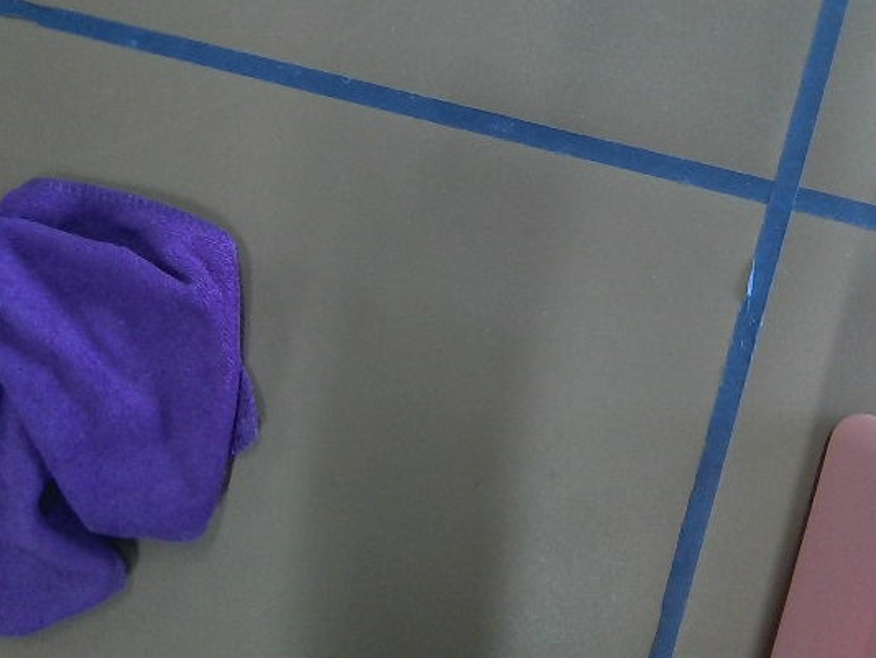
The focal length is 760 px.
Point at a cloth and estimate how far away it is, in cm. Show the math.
Pixel: (119, 407)
Edge pixels: (119, 193), (119, 588)
Apparent span = 588 - 193 = 395 px
Actual span: about 17.2 cm
Depth = focal length * actual span / apparent span = 760 * 17.2 / 395 = 33.1 cm
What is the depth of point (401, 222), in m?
0.328
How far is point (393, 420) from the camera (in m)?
0.330
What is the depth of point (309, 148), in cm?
33.0
